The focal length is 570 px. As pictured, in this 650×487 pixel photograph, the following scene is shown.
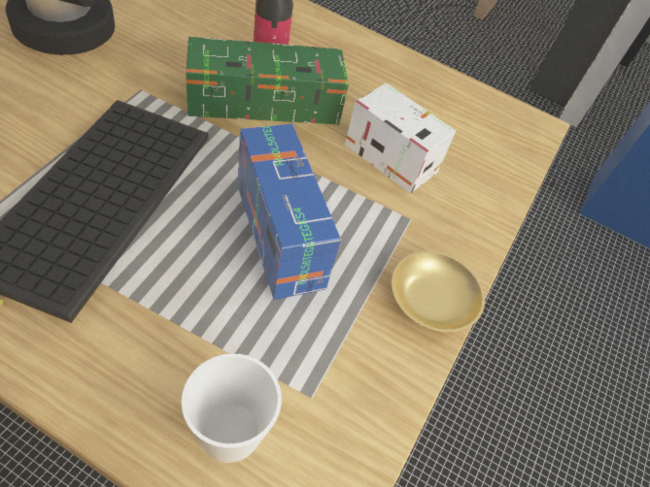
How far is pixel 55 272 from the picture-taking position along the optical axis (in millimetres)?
575

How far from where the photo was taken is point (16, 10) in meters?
0.79

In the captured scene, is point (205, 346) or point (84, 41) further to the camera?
point (84, 41)

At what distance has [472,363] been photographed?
1.45 metres

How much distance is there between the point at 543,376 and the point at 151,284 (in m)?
1.17

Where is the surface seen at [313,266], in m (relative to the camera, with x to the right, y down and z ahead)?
(-0.012, 0.024, 0.584)

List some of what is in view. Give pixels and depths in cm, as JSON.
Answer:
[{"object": "bowl", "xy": [437, 291], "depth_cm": 65.1}, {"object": "box", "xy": [398, 137], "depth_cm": 70.6}, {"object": "keyboard", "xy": [84, 211], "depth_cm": 62.6}]

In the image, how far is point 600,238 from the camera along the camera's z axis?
1.79 meters

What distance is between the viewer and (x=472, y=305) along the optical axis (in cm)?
63.6

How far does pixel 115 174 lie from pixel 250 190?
165mm

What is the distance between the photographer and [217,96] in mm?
747

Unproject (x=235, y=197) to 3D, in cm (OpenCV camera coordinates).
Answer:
(-10.9, -5.6, 69.5)

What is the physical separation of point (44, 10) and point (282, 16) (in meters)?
0.32

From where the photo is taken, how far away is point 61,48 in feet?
2.60

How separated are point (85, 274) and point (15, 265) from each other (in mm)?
69

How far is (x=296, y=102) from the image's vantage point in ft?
2.52

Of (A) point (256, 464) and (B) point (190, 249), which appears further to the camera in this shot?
(B) point (190, 249)

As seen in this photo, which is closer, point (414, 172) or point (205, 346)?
point (205, 346)
